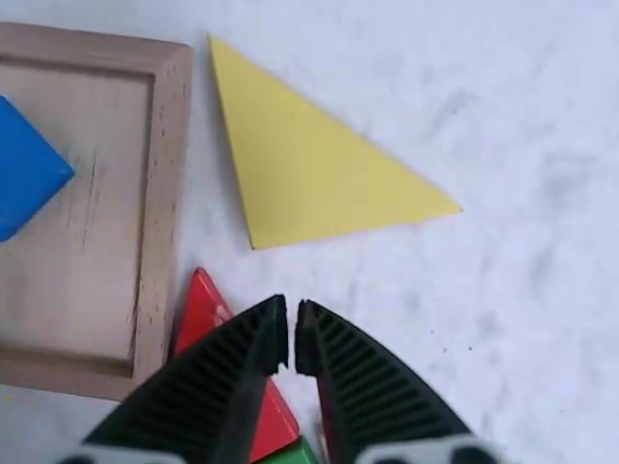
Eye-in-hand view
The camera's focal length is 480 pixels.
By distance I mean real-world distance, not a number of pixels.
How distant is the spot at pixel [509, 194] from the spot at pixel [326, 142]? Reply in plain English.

The spot at pixel [326, 142] and the spot at pixel [509, 194] sit about 2.6 in from each other.

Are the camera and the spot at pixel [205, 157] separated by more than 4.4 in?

Yes.

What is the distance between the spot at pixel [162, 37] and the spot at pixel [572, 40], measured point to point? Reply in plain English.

The straight-line distance between the spot at pixel [162, 37] and the spot at pixel [572, 40] is 5.2 in.

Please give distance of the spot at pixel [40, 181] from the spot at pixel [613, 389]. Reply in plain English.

The 3D distance between the spot at pixel [40, 181] and the spot at pixel [613, 389] comes to 8.3 in.

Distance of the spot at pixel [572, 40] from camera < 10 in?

Yes.

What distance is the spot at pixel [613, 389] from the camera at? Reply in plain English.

The estimated depth of the spot at pixel [613, 389] from the camera is 6.8 in.

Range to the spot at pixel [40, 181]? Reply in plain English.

The distance between the lens and the spot at pixel [40, 181] is 6.4 in.

